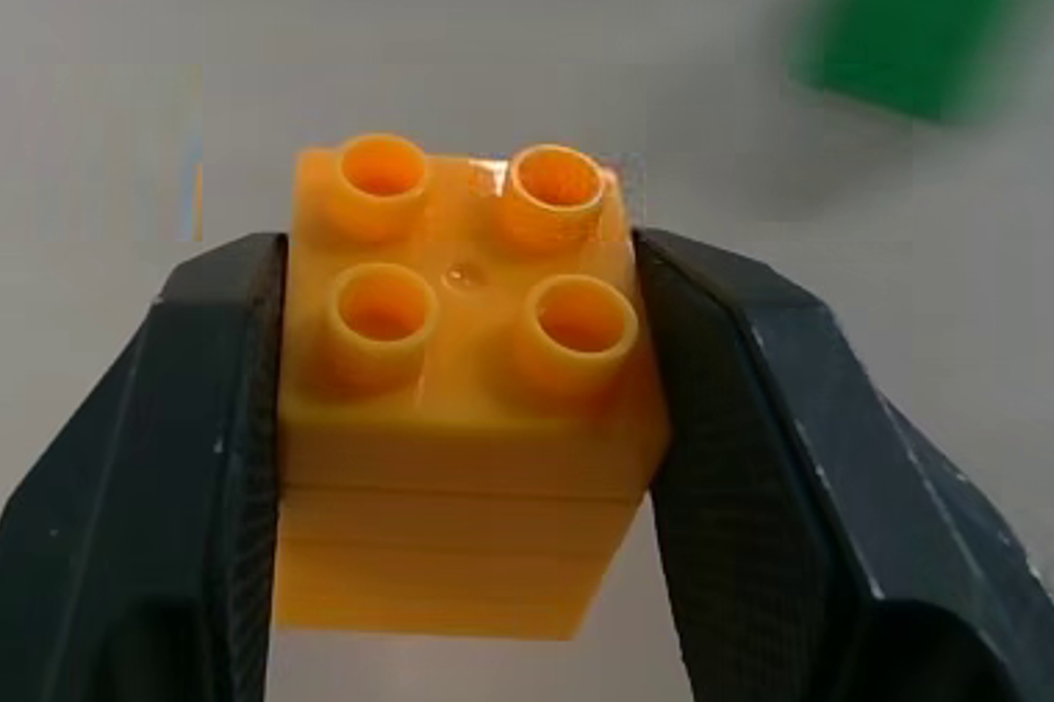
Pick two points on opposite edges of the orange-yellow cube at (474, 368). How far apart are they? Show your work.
Real size ~ 4.5 cm
Edge pixels: (462, 636), (485, 160)
Size in pixels = sqrt((485 - 462)**2 + (636 - 160)**2) = 477 px
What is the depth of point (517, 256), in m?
0.096
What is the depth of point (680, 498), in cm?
8.3
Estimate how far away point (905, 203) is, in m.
0.175
